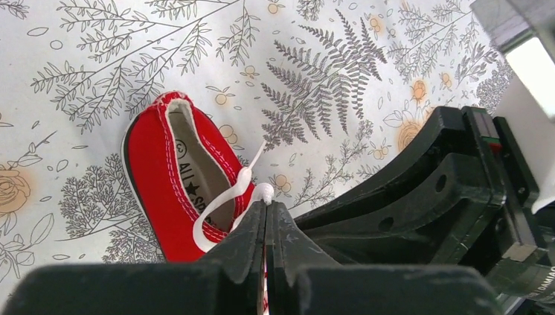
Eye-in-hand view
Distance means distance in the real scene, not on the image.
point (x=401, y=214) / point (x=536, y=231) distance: 4.7 cm
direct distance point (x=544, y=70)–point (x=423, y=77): 26.3 cm
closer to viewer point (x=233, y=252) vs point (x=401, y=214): point (x=233, y=252)
